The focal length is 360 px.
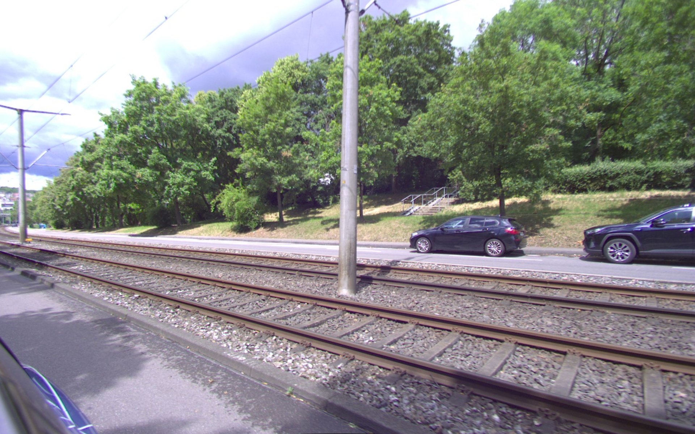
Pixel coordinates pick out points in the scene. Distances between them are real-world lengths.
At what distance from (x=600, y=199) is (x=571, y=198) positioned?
1371 millimetres

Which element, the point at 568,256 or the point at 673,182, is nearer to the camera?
the point at 568,256

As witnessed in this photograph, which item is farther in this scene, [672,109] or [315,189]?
[315,189]

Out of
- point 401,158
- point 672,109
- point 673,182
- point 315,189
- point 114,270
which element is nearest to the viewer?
point 114,270

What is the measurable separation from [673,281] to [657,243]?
371 centimetres

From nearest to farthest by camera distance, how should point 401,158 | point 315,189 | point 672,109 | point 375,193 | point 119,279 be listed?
point 119,279 → point 672,109 → point 401,158 → point 315,189 → point 375,193

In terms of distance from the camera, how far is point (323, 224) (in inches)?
981

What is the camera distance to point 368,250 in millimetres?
15824

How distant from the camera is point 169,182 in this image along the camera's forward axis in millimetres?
32807

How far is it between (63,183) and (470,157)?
60.7m

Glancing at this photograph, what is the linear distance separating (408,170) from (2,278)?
3429cm

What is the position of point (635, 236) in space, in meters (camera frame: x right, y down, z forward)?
(8.26, 0.57, 10.16)

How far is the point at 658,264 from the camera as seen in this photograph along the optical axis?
381 inches

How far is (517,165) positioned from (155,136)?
33.2 meters

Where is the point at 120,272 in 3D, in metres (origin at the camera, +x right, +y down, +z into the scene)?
(-6.66, 1.65, 10.86)

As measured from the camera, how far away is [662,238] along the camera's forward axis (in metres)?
9.61

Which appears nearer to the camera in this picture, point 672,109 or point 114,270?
point 114,270

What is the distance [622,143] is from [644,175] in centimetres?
1676

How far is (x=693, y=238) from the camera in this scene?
30.7 feet

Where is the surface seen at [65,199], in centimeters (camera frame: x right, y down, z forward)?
(-3781, -214, 4938)

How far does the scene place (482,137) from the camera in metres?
15.3

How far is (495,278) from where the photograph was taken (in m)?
7.92

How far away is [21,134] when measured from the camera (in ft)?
90.9
